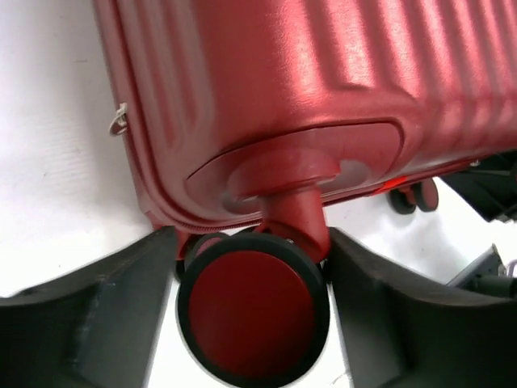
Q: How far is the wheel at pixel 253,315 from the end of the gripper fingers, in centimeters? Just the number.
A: 4.6
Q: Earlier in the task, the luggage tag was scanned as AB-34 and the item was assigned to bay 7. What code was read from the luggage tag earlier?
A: The luggage tag was scanned as AB-34.
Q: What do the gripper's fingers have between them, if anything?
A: A red wheel with a black rim
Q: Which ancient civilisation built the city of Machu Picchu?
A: Machu Picchu was built by the Inca, in the fifteenth century.
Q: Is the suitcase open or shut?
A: Shut
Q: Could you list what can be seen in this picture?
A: There is a red suitcase with black-rimmed wheels and a small zip pull, a white surface, dark gripper fingers, and some black equipment at the right edge.
